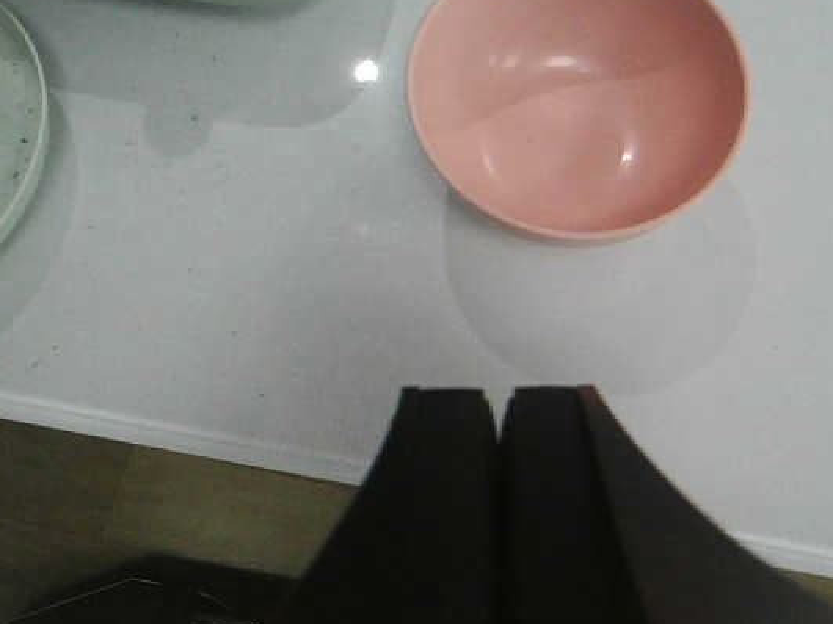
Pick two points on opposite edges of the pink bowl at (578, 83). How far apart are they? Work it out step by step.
Actual span: about 13.6 cm
Edges: (408, 90), (745, 90)
Span in the image = 745 - 408 = 337 px
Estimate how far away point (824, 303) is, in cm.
33.5
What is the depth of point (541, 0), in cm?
34.0
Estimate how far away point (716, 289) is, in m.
0.34
